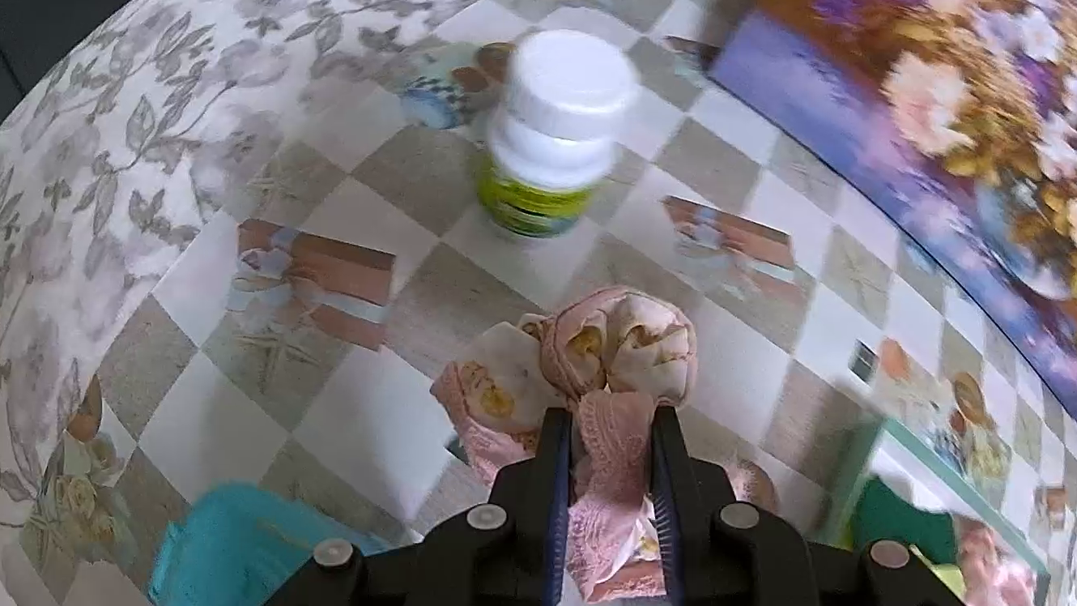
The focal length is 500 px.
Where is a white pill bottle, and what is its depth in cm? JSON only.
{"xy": [572, 88], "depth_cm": 17.4}
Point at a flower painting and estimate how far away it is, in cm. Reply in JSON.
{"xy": [981, 33], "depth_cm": 24.7}
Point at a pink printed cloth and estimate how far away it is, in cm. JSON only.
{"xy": [617, 355], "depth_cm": 12.3}
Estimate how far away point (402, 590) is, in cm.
6.4
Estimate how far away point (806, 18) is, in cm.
30.3
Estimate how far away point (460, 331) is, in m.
0.23
